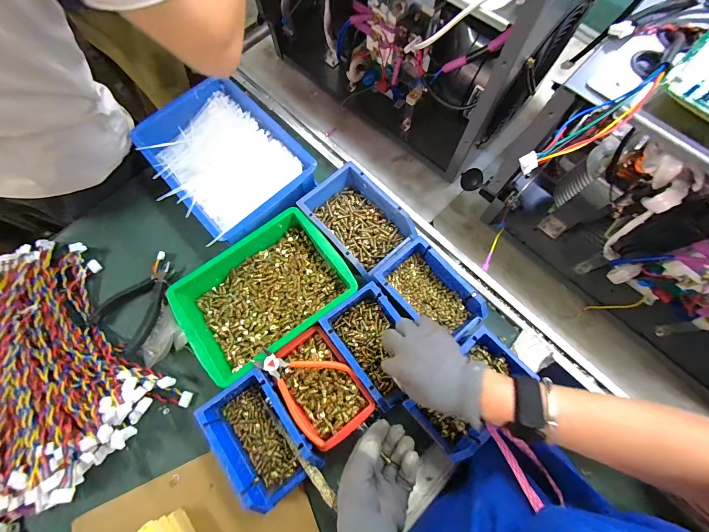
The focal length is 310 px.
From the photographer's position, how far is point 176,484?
0.45m

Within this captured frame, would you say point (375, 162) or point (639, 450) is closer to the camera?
point (639, 450)

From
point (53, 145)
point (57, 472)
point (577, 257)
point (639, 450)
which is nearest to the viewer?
point (639, 450)

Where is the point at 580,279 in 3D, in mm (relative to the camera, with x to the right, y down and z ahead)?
(396, 24, 547)

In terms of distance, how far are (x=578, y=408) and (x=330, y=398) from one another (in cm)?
29.9

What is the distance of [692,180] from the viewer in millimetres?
346

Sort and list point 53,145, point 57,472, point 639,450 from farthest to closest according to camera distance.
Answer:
point 53,145, point 57,472, point 639,450

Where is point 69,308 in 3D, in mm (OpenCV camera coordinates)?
(-478, 71, 523)

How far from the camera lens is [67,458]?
0.41 metres

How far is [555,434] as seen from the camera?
30.2 centimetres

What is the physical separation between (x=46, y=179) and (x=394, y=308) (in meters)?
0.58

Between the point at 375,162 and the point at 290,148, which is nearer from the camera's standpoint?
the point at 290,148

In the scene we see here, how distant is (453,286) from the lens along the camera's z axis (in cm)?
49.1

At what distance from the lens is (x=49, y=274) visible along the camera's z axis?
529mm

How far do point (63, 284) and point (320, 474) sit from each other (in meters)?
0.54

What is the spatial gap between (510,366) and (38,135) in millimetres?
750

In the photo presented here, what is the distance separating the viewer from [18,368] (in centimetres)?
44.5

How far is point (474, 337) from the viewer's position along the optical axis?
438mm

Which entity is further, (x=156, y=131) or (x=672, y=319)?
(x=156, y=131)

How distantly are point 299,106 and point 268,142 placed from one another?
0.18 metres

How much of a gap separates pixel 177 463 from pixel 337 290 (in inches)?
13.91

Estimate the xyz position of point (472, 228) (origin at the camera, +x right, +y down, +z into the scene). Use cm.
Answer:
(22.1, -7.1, 58.3)

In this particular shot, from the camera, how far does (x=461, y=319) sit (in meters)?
0.49
